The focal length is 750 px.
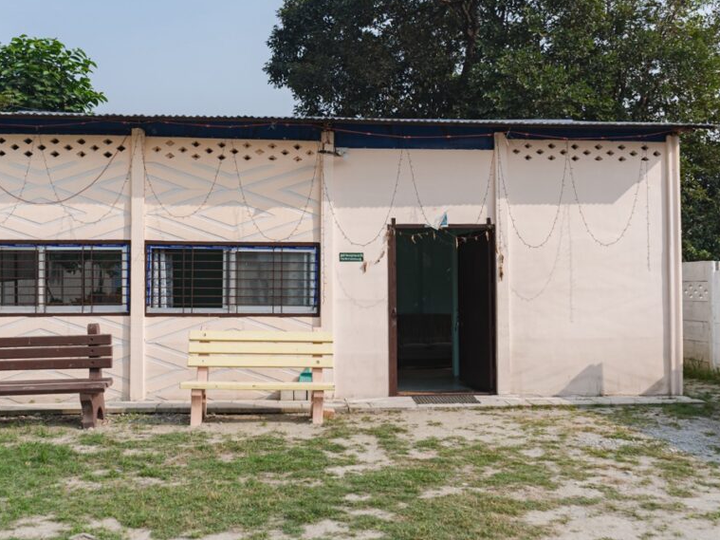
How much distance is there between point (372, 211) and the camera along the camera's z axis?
872 cm

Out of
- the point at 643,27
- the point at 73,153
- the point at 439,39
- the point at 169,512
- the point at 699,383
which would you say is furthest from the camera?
the point at 439,39

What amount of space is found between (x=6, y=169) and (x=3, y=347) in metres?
2.26

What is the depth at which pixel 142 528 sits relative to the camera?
14.1 feet

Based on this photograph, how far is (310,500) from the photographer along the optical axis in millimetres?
4750

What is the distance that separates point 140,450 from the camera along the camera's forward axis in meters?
6.19

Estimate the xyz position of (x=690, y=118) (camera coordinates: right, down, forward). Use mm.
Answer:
(6708, -3087, 15133)

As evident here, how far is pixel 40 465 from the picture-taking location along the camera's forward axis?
221 inches

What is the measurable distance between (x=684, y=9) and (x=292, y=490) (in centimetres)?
1500

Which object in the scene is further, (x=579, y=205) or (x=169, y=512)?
(x=579, y=205)

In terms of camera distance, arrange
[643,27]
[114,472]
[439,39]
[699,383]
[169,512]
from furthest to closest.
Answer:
[439,39]
[643,27]
[699,383]
[114,472]
[169,512]

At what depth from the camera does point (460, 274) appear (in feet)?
33.4

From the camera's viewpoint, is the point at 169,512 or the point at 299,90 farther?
the point at 299,90

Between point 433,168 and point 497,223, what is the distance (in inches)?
39.7

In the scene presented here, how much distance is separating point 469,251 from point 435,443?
372 centimetres

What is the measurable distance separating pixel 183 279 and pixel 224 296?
0.50 meters

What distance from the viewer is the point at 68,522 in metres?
4.37

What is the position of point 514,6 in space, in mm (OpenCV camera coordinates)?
(3587, -6121, 17193)

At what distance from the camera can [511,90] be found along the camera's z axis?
14.9 m

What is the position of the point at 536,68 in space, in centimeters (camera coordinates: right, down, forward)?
(350, -399, 1473)

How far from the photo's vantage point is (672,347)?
9.06m

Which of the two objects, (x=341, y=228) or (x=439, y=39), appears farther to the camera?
(x=439, y=39)

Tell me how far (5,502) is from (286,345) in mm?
3279
